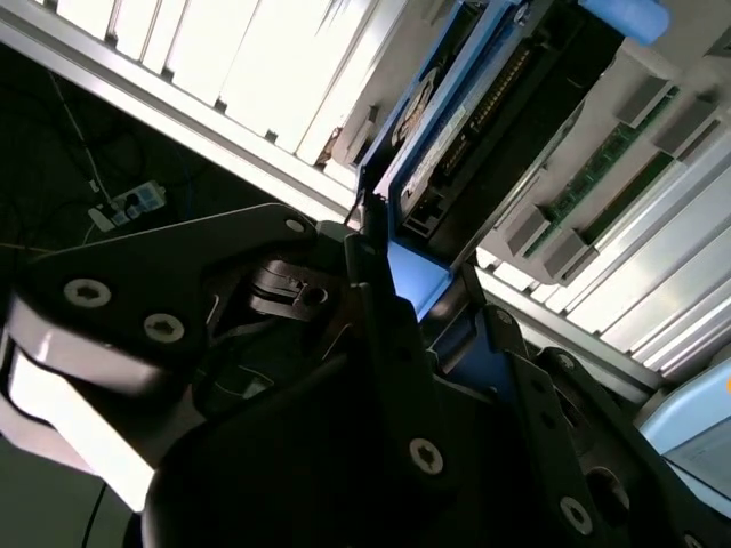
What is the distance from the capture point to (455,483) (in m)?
0.064

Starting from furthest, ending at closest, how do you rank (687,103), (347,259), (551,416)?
(687,103)
(347,259)
(551,416)

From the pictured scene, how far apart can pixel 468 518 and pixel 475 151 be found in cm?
9.7

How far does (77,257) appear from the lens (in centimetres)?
7.3

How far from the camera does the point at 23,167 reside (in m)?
1.202

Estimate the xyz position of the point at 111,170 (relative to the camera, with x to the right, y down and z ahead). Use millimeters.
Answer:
(-670, -269, 1190)

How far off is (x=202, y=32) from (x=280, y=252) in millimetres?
253

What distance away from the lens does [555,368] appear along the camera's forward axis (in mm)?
117

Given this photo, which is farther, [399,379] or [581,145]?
[581,145]

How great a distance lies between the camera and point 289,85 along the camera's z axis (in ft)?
0.992

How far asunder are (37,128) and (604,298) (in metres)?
1.355

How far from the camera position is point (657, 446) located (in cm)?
40.4

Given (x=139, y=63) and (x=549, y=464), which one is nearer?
(x=549, y=464)

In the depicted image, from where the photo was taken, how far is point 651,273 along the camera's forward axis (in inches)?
14.07

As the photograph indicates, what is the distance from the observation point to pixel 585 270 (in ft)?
1.181

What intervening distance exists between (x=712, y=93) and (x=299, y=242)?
0.992ft

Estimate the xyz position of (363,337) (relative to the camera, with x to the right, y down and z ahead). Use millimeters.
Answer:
(0, 12, 85)

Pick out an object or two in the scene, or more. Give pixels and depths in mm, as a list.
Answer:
- disk (457, 114): 132 mm
